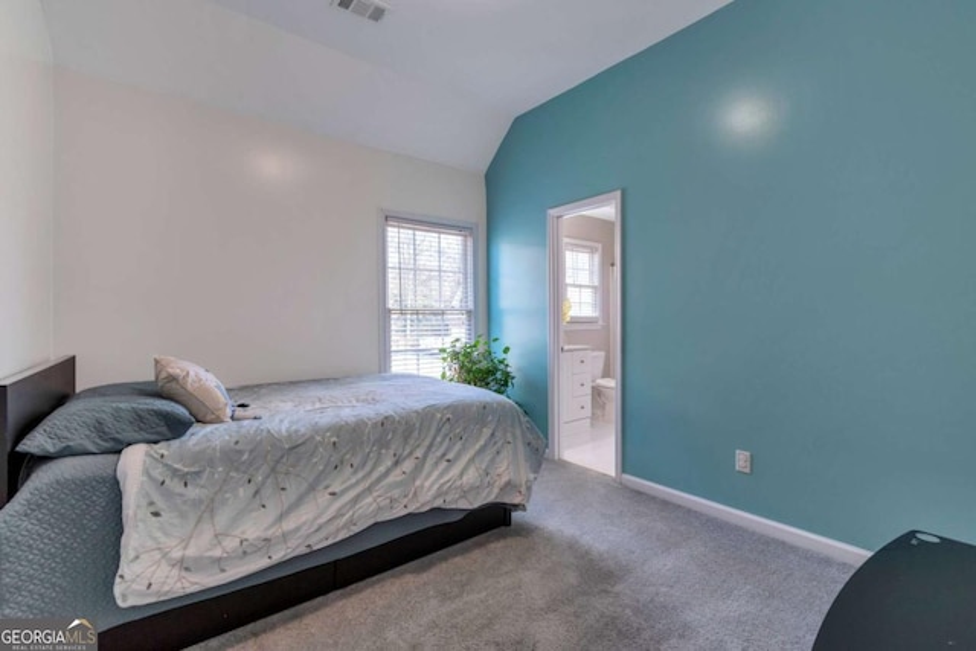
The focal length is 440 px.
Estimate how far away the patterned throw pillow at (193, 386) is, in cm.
190.4
